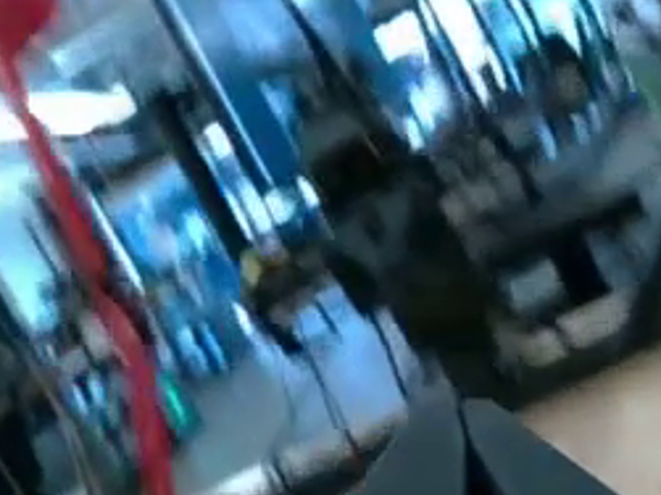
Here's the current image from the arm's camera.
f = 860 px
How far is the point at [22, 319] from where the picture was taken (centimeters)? It's 456.8 cm away.
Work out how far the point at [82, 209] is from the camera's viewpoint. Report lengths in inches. The depth is 20.9 in.
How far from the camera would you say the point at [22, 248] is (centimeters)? Roughly 496.3 cm.
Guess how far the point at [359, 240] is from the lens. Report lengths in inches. Roughly 19.3 in.
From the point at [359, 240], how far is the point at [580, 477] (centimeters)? My estimate is 41.1 cm.
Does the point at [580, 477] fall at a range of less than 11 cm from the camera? yes
